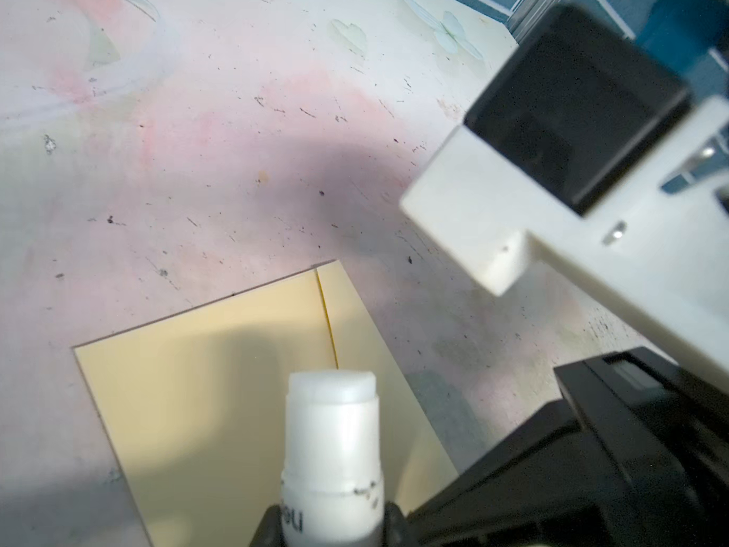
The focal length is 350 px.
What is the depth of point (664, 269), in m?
0.070
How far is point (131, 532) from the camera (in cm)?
9.7
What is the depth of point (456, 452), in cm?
15.9
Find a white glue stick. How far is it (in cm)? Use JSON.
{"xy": [330, 486], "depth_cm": 7.3}
